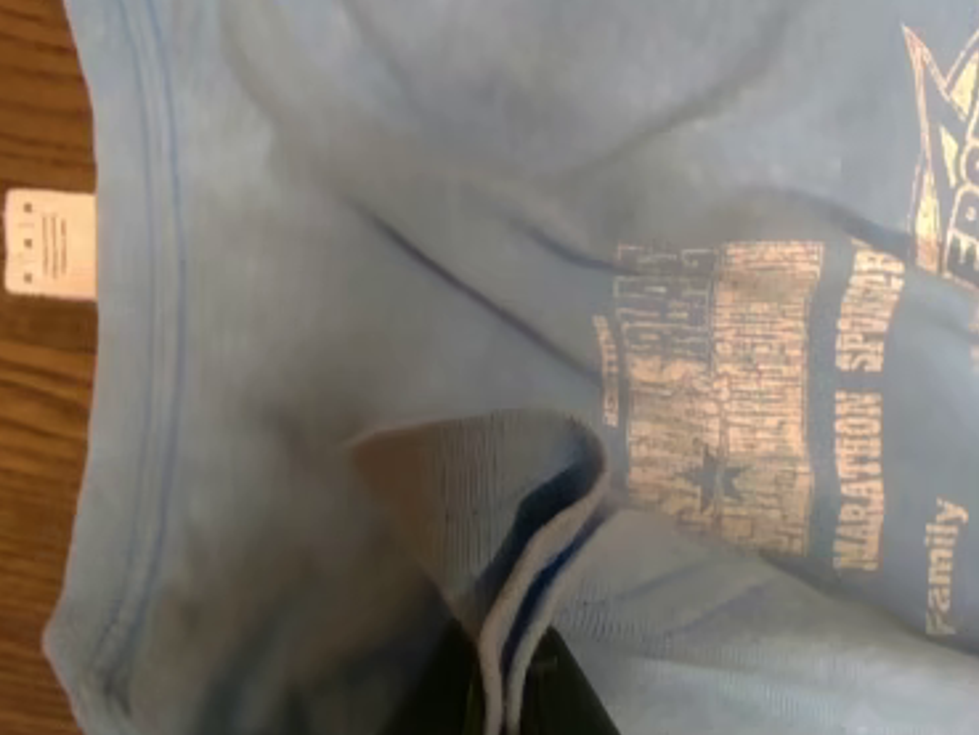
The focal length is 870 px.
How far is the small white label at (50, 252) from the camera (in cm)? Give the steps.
True size ≈ 2.7 cm
Opposite edges: (50, 189), (50, 298)
Apparent size = 298 - 189 = 109 px
Depth = focal length * true size / apparent size = 870 * 2.7 / 109 = 21.6 cm
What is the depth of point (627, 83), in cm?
21.6
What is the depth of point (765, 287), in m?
0.217
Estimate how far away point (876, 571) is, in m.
0.222
